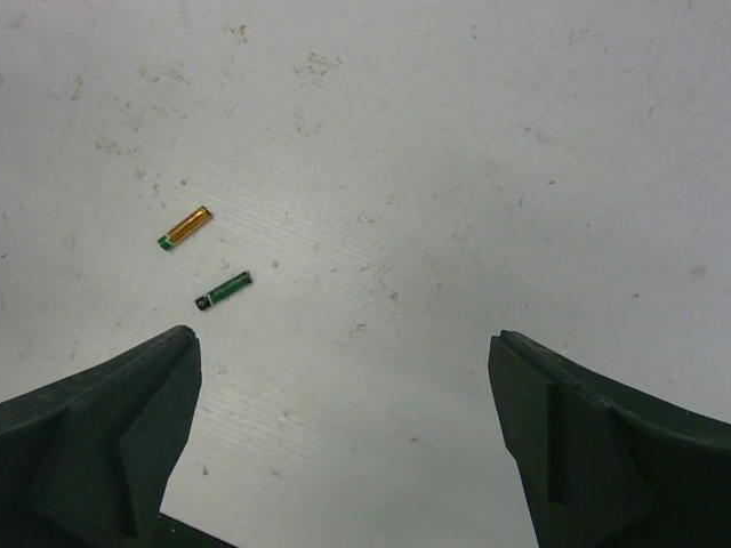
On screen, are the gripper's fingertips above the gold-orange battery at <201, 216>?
no
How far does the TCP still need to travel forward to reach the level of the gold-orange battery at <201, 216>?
18.5 cm
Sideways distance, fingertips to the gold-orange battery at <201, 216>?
left 10.9 cm
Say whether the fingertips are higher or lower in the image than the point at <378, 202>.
lower
